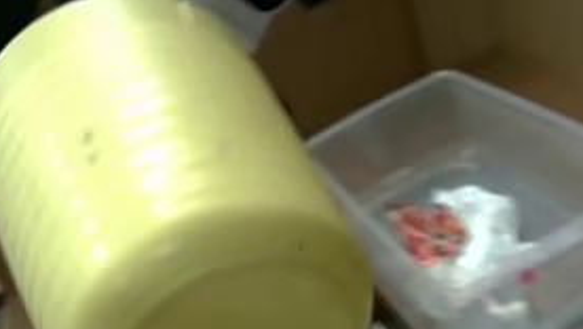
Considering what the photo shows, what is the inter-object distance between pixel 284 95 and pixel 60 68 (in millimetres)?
744

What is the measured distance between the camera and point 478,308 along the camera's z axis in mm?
473

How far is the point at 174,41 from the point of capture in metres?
0.195

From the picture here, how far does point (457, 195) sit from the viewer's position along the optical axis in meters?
0.666

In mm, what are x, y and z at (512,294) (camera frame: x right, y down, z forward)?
(152, 90, 470)

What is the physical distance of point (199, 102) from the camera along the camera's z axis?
177mm

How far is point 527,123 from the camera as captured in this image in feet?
2.035

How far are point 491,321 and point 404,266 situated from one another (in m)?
0.072

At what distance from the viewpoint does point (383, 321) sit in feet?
1.939

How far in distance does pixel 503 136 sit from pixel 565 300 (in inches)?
8.66

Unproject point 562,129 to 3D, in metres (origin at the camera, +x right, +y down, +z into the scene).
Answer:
(0.221, -0.027, 0.570)

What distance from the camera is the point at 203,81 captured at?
18.5cm

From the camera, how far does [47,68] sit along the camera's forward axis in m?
0.187

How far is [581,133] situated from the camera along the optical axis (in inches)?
21.61

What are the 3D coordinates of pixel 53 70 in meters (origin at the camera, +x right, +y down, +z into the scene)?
(-0.064, -0.025, 0.186)
